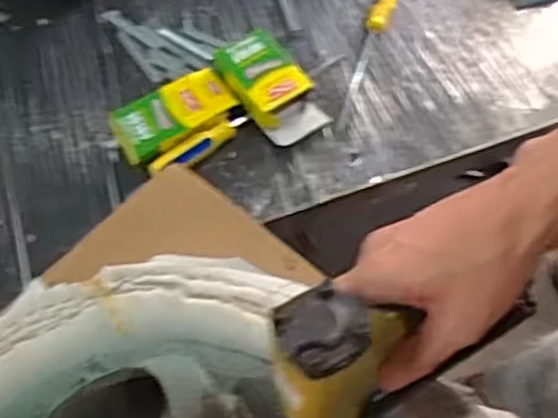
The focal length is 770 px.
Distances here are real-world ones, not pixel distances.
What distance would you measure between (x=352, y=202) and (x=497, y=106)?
23.0 cm

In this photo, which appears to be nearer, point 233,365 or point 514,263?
point 514,263

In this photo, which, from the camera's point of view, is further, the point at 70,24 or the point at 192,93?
the point at 70,24

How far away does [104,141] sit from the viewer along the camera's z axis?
950mm

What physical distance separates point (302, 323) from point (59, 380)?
22.8 cm

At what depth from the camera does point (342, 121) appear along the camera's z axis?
0.97 m

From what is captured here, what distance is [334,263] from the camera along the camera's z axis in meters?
0.98

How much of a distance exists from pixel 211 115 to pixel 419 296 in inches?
22.81

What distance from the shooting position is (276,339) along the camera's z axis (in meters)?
0.39

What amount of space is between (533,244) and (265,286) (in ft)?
0.76

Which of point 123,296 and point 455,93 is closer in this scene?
point 123,296

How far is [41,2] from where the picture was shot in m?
1.08

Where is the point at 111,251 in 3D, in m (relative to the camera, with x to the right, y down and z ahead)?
(-0.139, 0.035, 0.631)

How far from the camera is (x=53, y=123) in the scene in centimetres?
96.2

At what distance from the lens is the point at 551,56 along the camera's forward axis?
1010 millimetres

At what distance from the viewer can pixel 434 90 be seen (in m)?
0.99

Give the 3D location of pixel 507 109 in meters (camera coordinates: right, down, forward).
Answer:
(0.291, -0.128, 0.978)

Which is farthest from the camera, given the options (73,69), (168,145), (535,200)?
(73,69)

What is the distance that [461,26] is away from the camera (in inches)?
41.06

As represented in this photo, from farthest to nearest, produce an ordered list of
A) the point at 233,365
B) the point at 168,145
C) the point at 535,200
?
the point at 168,145, the point at 233,365, the point at 535,200

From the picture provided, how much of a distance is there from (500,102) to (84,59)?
0.55m

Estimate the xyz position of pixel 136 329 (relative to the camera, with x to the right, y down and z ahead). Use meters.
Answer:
(-0.102, 0.086, 0.546)

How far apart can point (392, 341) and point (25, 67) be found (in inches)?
29.83
